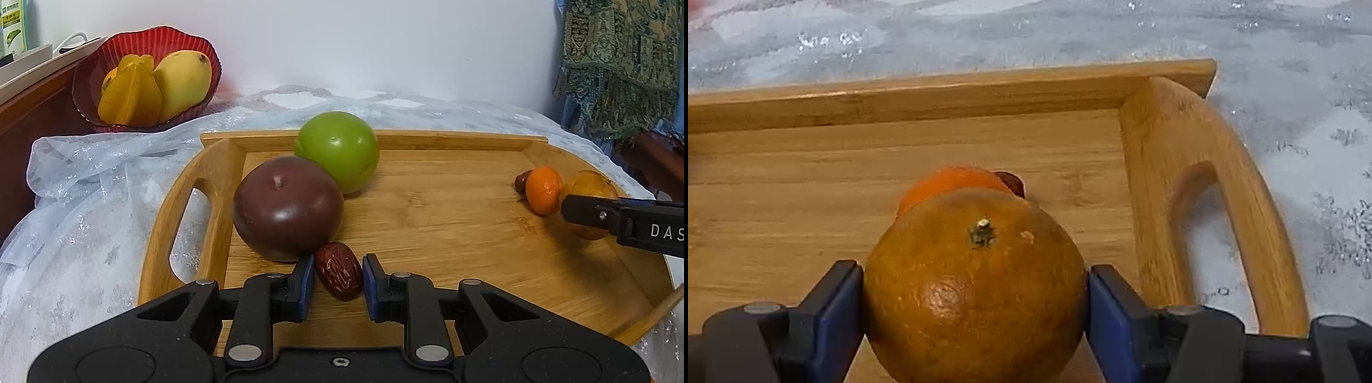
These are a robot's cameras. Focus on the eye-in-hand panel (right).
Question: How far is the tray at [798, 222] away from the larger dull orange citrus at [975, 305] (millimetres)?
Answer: 146 mm.

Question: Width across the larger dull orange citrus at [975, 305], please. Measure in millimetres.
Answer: 45 mm.

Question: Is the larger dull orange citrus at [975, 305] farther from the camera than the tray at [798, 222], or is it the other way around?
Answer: The tray.

